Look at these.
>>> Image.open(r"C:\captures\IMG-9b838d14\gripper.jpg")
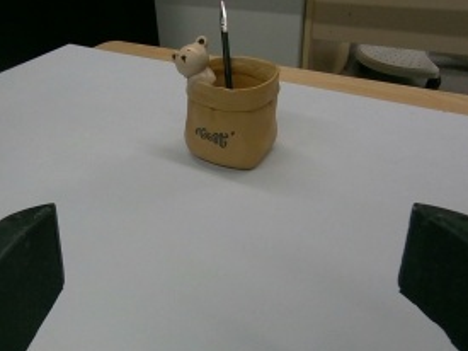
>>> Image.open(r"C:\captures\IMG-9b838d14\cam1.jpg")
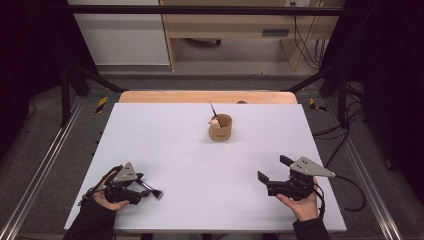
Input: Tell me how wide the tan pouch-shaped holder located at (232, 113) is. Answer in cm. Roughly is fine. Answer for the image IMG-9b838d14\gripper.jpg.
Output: 7
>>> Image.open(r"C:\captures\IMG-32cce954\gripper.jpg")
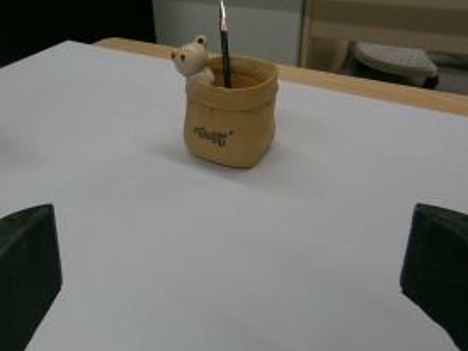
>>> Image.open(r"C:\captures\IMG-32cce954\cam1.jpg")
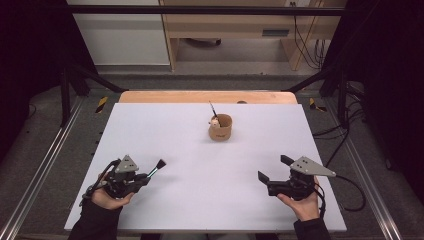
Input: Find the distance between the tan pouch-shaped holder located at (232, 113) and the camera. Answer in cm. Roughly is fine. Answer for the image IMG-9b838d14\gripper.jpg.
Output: 29
